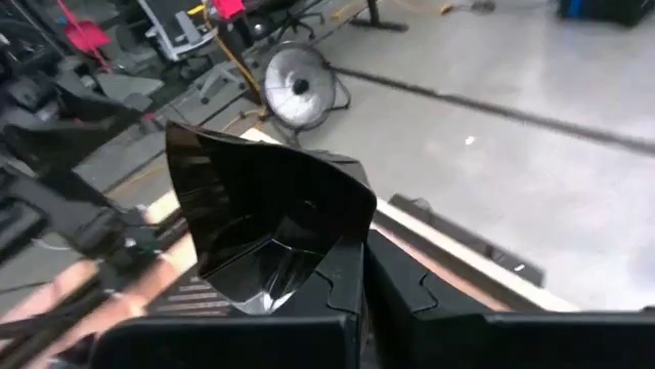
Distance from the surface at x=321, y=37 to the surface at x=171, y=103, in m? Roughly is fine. The 3D distance between the surface at x=171, y=103 and the surface at x=321, y=37 comes to 1.7 m.
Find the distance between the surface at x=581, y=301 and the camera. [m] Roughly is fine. The depth of the surface at x=581, y=301 is 1.1 m.
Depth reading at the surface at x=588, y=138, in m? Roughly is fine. Along the camera's viewing axis, the surface at x=588, y=138 is 1.6 m out.
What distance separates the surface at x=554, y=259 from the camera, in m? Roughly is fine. In this image, the depth of the surface at x=554, y=259 is roughly 1.3 m.
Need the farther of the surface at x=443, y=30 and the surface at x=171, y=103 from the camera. Depth comparison of the surface at x=443, y=30 and the surface at x=171, y=103: the farther is the surface at x=171, y=103.
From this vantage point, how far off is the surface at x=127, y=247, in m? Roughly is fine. The surface at x=127, y=247 has a depth from the camera of 0.6 m.
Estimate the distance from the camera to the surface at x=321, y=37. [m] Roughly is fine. The surface at x=321, y=37 has a depth from the camera of 3.3 m.
